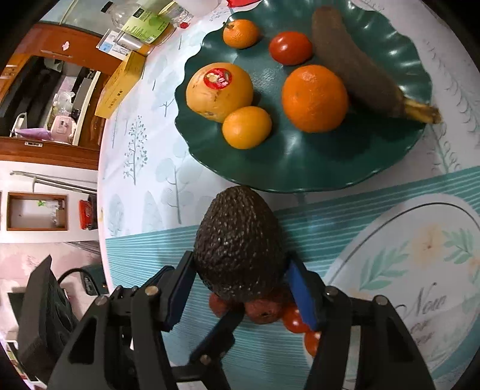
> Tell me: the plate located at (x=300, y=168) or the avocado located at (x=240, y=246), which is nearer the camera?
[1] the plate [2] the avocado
[2]
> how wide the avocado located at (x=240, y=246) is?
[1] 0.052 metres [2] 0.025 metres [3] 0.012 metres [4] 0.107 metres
[1]
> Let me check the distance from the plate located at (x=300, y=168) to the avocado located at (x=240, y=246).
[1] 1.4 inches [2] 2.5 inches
[2]
